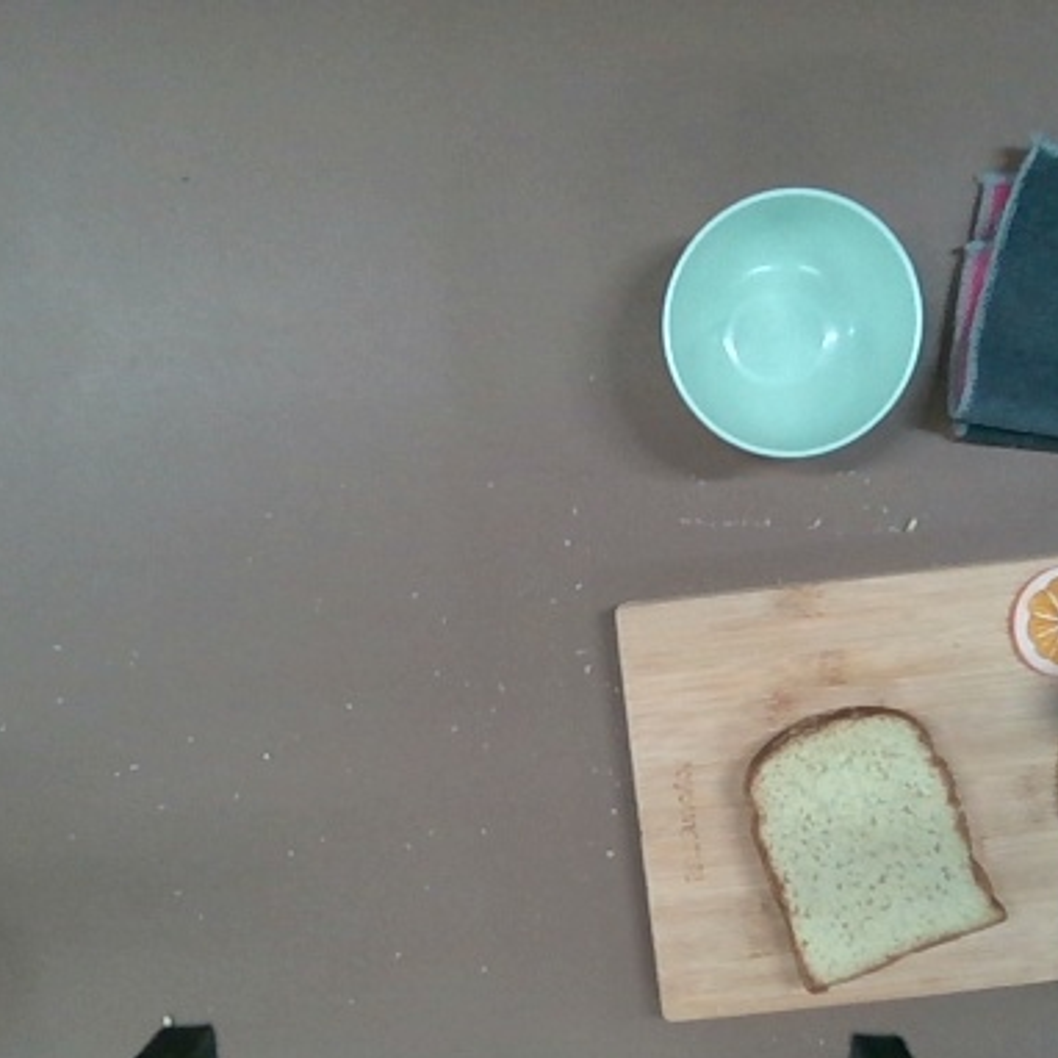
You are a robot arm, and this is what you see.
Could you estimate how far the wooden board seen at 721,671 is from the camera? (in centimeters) Close to 56.7 centimeters.
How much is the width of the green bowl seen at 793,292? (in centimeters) The green bowl seen at 793,292: about 12.0 centimeters.
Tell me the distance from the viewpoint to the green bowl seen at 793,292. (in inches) I'd estimate 20.8 inches.
